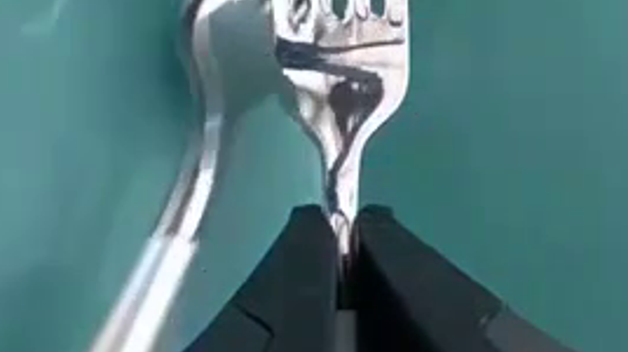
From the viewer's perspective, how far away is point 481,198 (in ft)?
0.508

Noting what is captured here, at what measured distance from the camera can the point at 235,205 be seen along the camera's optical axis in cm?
15.4

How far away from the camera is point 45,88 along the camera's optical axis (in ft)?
0.443

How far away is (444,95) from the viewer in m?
0.160

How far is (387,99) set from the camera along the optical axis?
0.111 meters

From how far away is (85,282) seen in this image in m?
0.136

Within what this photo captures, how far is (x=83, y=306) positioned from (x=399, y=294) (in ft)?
0.243

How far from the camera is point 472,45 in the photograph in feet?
0.512

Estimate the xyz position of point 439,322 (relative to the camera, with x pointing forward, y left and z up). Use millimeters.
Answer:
(74, -12, -14)

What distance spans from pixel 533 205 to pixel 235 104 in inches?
2.41

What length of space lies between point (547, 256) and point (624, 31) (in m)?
0.044

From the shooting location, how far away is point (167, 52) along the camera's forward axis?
0.152 metres

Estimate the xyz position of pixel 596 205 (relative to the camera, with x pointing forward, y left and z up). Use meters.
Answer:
(0.141, -0.051, -0.005)

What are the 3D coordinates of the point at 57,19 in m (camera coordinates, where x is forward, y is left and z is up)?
(0.138, 0.048, 0.029)

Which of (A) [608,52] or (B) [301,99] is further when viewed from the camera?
(A) [608,52]

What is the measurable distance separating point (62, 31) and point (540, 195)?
95 millimetres

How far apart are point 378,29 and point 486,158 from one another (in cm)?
5.1

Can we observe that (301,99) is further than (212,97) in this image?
No

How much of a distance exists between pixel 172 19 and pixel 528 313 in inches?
3.56

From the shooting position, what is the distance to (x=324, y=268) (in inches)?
3.38
